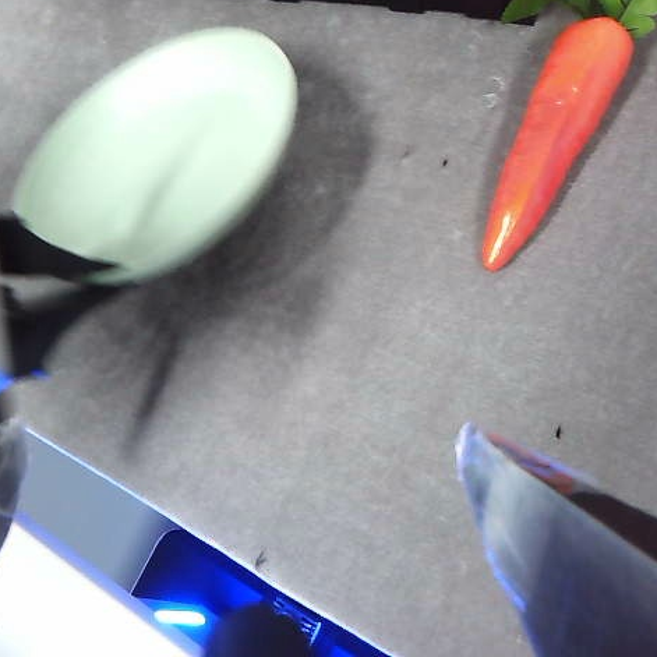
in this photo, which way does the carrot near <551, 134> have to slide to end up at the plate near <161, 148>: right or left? Left
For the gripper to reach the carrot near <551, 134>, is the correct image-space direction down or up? Up
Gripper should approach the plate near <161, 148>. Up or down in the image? Up
